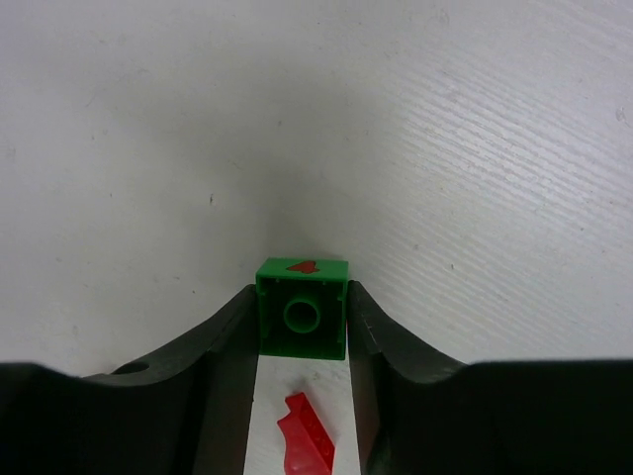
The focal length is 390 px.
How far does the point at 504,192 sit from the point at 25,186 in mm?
192

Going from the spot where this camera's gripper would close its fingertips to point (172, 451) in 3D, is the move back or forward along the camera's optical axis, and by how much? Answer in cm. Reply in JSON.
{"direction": "back", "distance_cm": 8.7}

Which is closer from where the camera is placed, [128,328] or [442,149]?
[442,149]

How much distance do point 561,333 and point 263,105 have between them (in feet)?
0.465

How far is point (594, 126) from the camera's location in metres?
0.129

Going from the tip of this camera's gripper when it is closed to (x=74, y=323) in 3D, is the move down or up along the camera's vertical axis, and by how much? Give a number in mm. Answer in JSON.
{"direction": "down", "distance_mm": 19}

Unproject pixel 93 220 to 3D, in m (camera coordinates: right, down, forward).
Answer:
(-0.095, -0.008, 0.163)

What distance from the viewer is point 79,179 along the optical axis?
6.26 inches

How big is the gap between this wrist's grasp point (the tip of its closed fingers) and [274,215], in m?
0.031

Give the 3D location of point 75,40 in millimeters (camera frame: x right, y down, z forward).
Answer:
(-91, -75, 145)

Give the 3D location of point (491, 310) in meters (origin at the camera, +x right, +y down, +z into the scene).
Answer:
(0.067, 0.027, 0.150)

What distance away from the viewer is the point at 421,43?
0.130 m

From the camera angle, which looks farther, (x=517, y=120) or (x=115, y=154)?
(x=115, y=154)

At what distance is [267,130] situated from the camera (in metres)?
0.144

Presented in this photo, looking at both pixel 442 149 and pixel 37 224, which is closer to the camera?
pixel 442 149

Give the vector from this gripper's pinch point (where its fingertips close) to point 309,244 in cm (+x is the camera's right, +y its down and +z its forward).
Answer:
(0.1, -1.7, 0.4)

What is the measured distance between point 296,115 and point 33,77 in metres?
0.105

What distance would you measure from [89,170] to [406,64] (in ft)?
0.424

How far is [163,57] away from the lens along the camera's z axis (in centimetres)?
14.2

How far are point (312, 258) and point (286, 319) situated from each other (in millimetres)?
29

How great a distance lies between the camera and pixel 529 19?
0.408 ft

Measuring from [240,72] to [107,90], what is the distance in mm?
54

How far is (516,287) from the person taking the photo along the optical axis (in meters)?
0.147

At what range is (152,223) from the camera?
16.0 cm

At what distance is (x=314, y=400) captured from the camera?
0.560ft
